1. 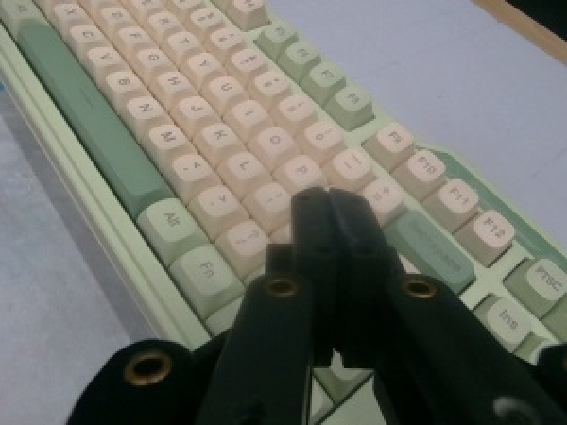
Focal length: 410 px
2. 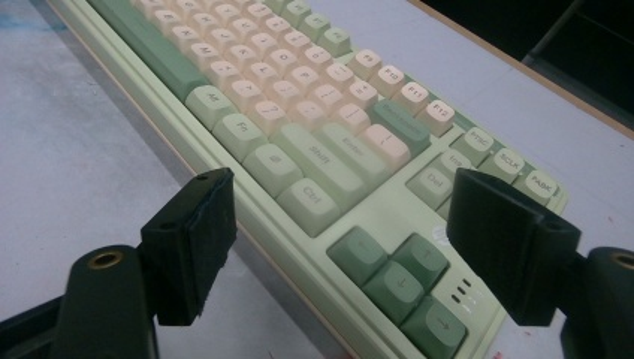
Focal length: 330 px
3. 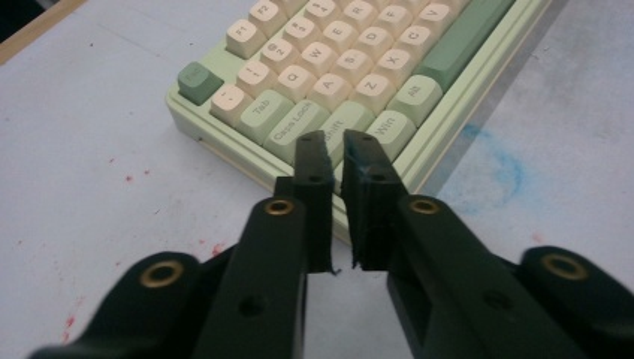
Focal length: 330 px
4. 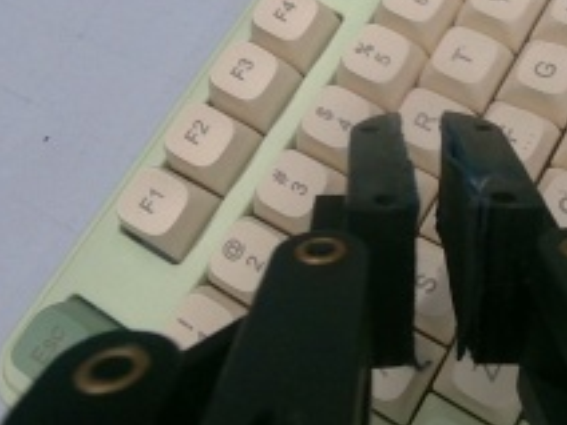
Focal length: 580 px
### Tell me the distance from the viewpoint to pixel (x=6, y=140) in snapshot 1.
18.8 centimetres

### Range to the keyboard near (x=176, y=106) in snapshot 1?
18.0 centimetres

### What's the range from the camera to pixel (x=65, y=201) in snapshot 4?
20.3 centimetres

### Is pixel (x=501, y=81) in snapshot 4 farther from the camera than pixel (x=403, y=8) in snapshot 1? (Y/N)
N

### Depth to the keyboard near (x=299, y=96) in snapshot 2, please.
17.5 centimetres

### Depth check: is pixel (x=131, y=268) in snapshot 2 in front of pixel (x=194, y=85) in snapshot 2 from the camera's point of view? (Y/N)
Y

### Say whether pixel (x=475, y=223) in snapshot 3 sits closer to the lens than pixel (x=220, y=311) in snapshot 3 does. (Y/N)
N

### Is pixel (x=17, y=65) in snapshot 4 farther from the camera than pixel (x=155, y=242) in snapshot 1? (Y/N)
Y

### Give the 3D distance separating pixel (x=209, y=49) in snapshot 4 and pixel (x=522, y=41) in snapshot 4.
11.0 centimetres

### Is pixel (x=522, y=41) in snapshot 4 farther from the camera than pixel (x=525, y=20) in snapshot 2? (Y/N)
N

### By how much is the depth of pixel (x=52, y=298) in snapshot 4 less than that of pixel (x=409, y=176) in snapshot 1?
2.4 centimetres

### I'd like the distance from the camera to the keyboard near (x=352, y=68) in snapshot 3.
16.0 centimetres

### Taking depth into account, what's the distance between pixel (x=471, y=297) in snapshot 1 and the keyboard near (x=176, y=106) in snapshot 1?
14.5 centimetres

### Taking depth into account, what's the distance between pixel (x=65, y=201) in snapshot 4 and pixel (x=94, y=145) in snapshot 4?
2.1 centimetres

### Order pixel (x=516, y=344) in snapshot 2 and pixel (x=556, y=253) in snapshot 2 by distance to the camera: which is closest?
pixel (x=556, y=253) in snapshot 2

